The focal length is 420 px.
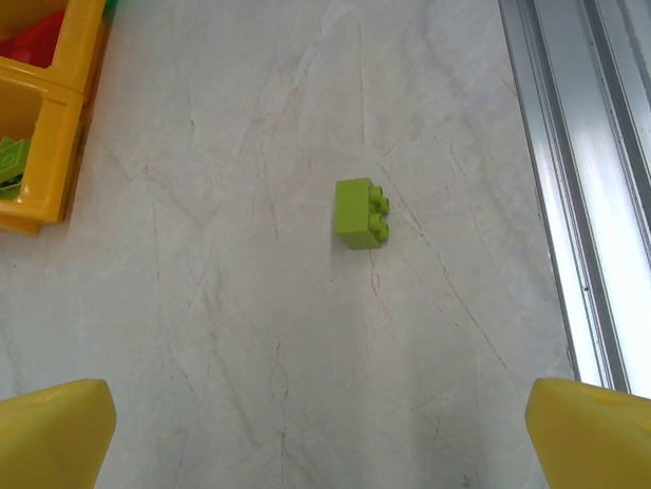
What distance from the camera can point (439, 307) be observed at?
0.224 metres

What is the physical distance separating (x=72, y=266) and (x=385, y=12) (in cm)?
31.6

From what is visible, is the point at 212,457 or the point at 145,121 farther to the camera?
the point at 145,121

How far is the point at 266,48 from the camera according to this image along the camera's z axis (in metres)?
0.329

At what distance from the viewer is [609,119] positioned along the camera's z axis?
22.2 centimetres

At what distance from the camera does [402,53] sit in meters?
0.281

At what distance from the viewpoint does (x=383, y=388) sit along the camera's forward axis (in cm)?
22.2

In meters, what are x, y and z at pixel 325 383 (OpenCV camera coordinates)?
(0.000, 0.079, 0.234)

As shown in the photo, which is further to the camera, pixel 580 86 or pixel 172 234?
pixel 172 234

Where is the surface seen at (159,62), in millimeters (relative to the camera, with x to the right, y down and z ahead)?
(-152, -166, 374)

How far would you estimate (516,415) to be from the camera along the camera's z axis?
197 millimetres

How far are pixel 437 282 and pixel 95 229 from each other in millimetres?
279

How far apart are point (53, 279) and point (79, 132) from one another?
13.4 cm

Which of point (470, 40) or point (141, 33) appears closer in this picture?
point (470, 40)

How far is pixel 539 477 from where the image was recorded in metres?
0.185

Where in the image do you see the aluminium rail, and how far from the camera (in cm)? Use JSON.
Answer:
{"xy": [576, 202], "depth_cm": 21.5}

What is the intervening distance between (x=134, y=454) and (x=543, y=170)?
303 millimetres

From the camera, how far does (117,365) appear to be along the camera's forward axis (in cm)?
29.0
